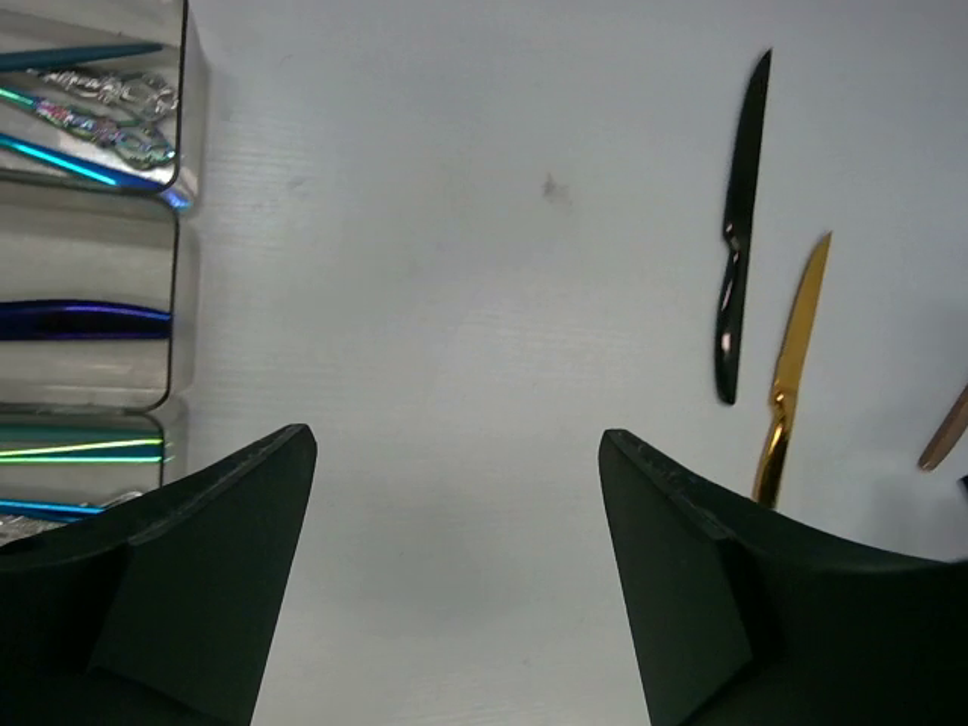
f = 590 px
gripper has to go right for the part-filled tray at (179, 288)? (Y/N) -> N
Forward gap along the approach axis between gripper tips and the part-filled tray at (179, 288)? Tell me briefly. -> 4.5 inches from the fingertips.
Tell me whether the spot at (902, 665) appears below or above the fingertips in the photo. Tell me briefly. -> The spot at (902, 665) appears below the fingertips in the photo.
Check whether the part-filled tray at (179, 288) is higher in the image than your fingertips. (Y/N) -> Y.
